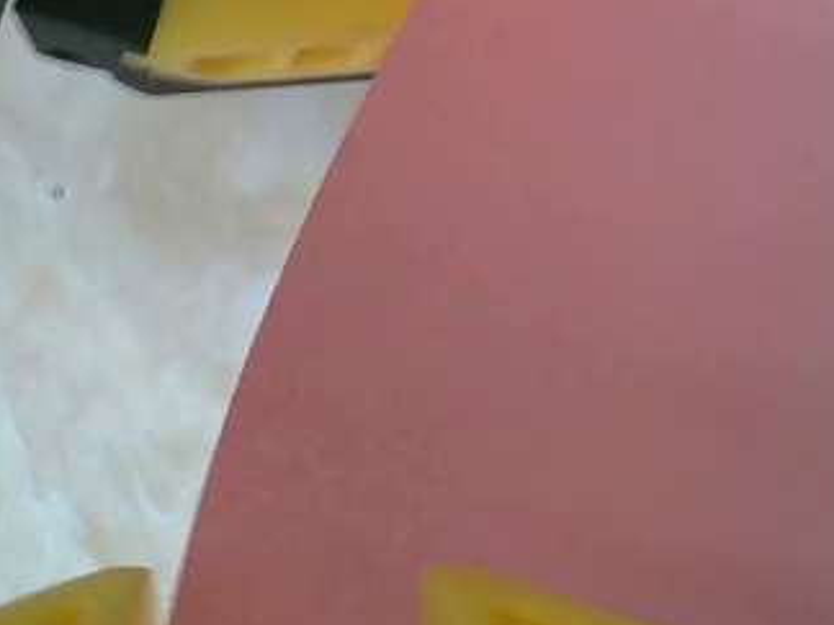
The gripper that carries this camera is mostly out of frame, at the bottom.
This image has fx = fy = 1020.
**Question:** up or down, end-effector frame, gripper line to the thin pink-red paper sheet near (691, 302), how far
Answer in centimetres.
**Answer:** 0.4 cm up.

**Question:** From the tips of the fingers, how far forward along the approach axis is the thin pink-red paper sheet (centimetres)?
**Answer:** 5.1 cm.

**Question:** Need the left-right offset of the thin pink-red paper sheet wrt the fingertips. Answer in centimetres.
**Answer:** 5.5 cm to the right.

